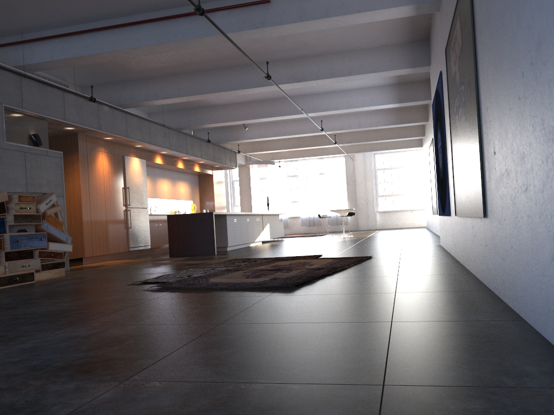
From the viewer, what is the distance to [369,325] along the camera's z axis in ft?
9.31

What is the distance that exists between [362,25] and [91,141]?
20.1 ft

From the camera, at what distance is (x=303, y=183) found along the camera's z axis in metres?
24.3

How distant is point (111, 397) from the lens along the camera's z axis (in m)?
1.87

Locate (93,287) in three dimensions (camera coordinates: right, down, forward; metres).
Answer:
(-2.43, 0.83, 5.72)

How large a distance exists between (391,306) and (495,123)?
56.8 inches

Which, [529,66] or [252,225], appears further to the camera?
[252,225]

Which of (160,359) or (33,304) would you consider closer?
(160,359)

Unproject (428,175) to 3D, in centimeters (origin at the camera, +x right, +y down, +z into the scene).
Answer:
(463, -151, 1697)

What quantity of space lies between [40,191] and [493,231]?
7.36 metres

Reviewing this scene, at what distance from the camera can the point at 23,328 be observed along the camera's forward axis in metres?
3.38

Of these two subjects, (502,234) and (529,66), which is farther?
(502,234)

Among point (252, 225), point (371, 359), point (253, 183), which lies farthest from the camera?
point (253, 183)

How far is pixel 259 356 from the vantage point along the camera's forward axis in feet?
7.59

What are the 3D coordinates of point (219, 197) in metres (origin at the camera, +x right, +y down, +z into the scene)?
(-2.78, -0.73, 17.17)

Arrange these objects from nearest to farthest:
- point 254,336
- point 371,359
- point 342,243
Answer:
point 371,359 → point 254,336 → point 342,243

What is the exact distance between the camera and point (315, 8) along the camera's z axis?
6.77 metres

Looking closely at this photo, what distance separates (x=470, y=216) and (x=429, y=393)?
3.17m

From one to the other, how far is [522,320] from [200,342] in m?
1.83

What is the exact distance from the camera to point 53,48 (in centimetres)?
772

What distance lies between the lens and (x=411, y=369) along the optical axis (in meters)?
1.99

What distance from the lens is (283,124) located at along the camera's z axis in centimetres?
1583

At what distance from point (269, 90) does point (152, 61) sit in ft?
7.91
